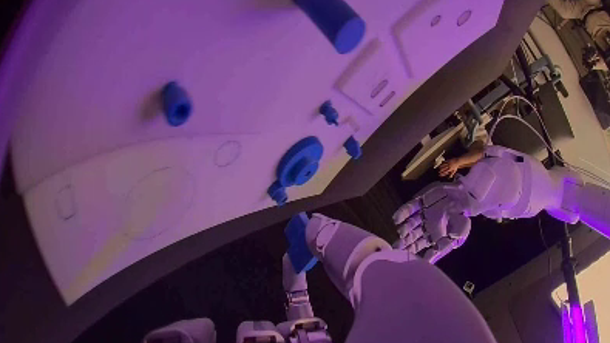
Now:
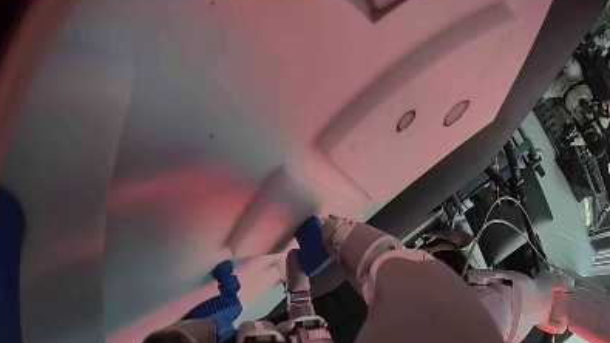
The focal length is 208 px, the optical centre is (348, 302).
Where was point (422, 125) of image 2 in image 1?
[443, 25]
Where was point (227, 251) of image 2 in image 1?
[332, 91]
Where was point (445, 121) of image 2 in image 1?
[457, 24]
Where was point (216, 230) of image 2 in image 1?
[336, 71]
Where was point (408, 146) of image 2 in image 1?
[435, 38]
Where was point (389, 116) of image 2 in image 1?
[427, 19]
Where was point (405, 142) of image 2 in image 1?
[434, 35]
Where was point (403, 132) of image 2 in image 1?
[433, 28]
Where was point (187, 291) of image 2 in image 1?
[302, 118]
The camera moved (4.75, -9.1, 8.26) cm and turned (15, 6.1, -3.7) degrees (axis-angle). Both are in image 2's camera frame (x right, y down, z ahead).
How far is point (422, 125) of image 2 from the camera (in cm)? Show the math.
In image 1: (443, 25)
Lens distortion: too large to triangulate
Depth ≈ 10.6 cm
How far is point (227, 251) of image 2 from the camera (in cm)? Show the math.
In image 1: (332, 91)
Lens distortion: too large to triangulate
Depth ≈ 11.1 cm
